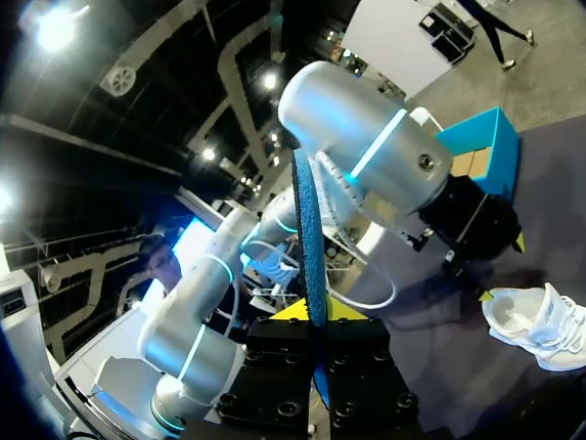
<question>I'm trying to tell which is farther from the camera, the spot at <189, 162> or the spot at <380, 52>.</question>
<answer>the spot at <189, 162></answer>
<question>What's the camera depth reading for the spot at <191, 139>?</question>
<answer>5.71 m</answer>
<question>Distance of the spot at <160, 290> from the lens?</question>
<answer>1.58 m</answer>
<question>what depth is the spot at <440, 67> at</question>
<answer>3.27 m</answer>
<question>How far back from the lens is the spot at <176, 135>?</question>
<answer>5.12 m</answer>
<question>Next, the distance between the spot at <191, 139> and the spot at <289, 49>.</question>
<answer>4.32 m</answer>
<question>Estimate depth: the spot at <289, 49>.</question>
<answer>5.55 m</answer>
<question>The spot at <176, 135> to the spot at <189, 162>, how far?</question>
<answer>1.23 m</answer>
